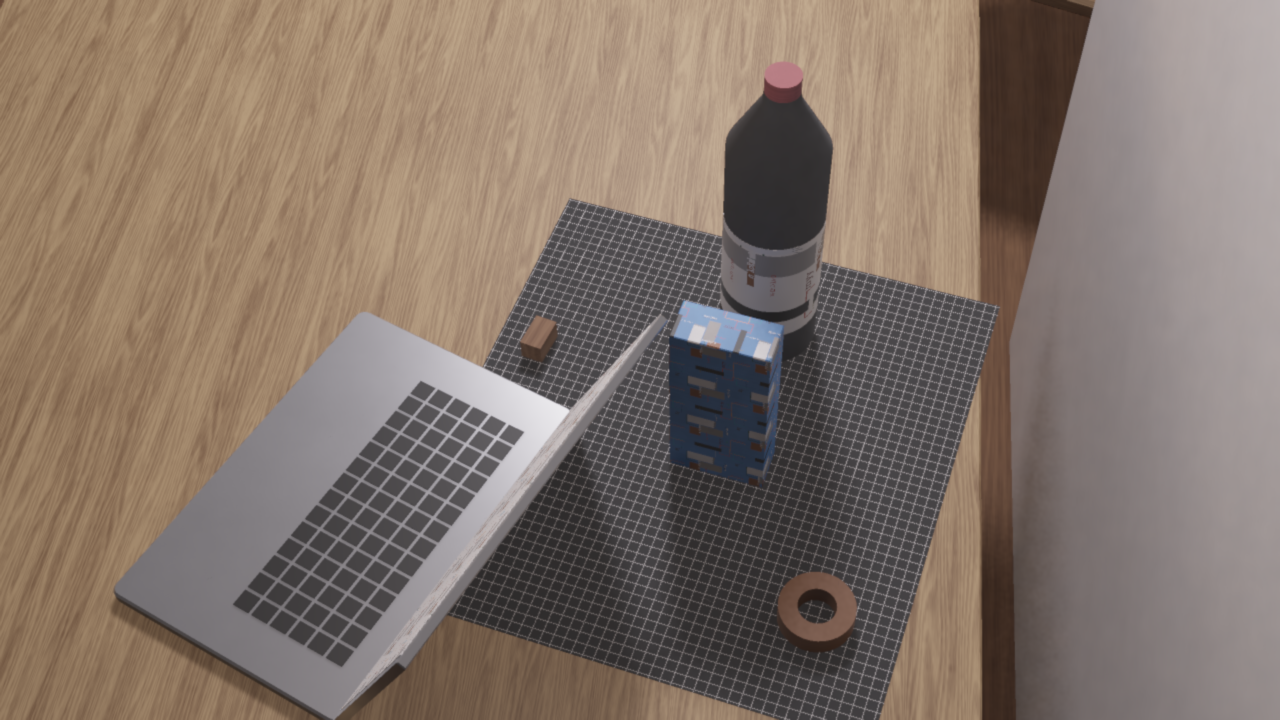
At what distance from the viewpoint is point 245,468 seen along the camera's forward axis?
1450 mm

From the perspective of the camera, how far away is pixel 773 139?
1325 mm

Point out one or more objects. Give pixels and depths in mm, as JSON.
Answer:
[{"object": "laptop", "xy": [357, 514], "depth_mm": 1419}]

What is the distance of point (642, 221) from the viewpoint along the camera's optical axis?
1632mm

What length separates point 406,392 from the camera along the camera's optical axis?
1496 mm

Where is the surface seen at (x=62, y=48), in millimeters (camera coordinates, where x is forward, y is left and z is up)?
(1800, 619, 334)

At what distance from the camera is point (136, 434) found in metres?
1.49

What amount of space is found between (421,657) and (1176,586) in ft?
2.05

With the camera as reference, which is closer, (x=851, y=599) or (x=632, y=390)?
(x=851, y=599)

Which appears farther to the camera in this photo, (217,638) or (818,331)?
(818,331)

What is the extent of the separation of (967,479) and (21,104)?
104.2cm

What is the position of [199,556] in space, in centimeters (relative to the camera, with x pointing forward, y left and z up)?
(139.7, 36.6, -16.3)

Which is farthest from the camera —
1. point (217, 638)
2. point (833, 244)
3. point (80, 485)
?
point (833, 244)

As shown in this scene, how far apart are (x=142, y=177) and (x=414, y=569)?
21.99 inches

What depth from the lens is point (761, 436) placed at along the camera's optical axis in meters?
1.38

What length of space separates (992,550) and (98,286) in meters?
1.31

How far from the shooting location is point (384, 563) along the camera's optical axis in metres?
1.39

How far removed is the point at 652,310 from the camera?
156.4cm
